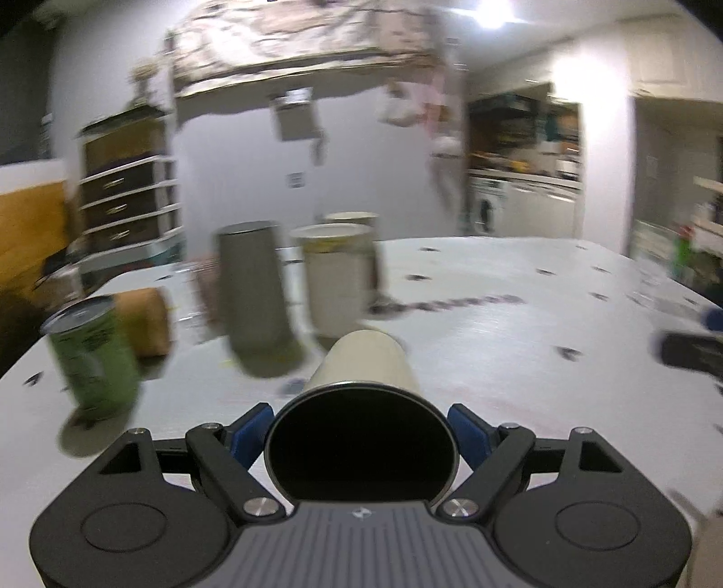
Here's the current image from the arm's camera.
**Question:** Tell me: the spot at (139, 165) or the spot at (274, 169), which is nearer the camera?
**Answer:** The spot at (139, 165).

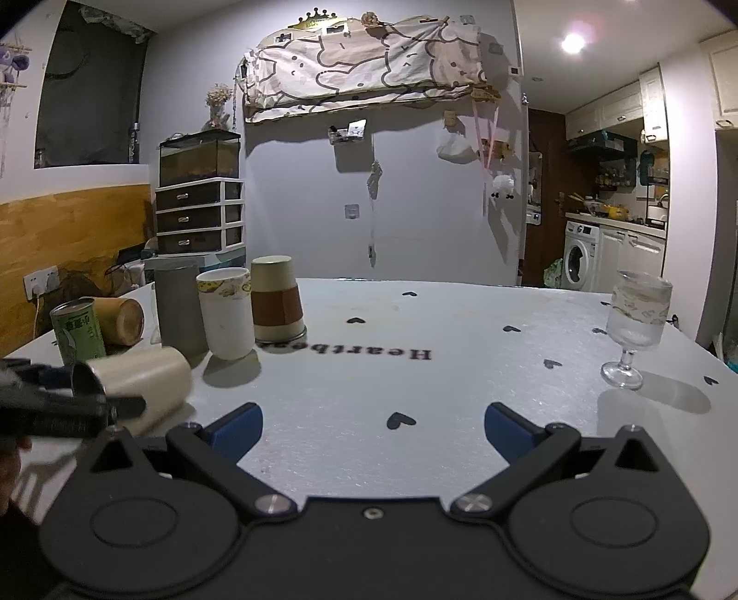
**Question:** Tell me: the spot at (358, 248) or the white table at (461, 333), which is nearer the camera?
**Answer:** The white table at (461, 333).

